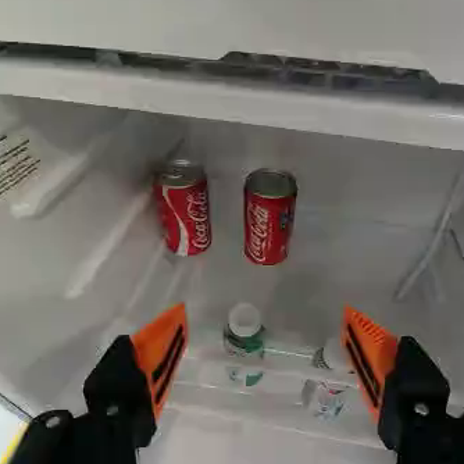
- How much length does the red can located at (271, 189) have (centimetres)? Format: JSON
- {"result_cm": 11.0}
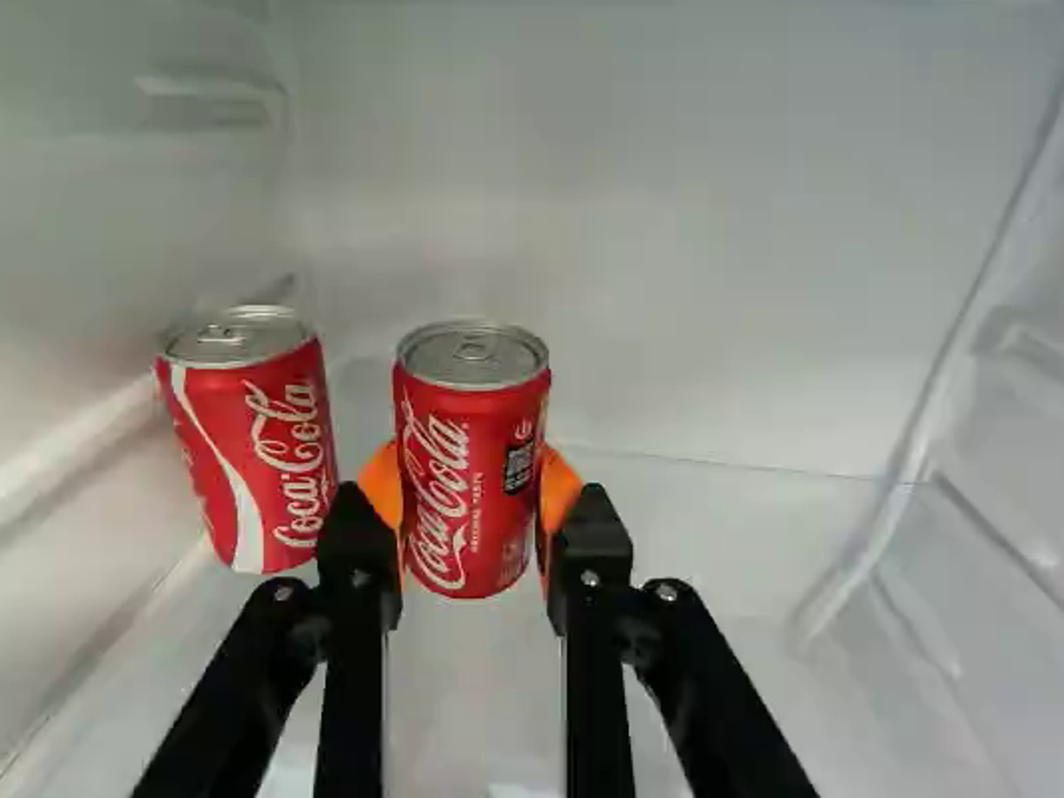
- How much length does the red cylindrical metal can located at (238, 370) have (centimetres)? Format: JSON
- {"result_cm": 10.9}
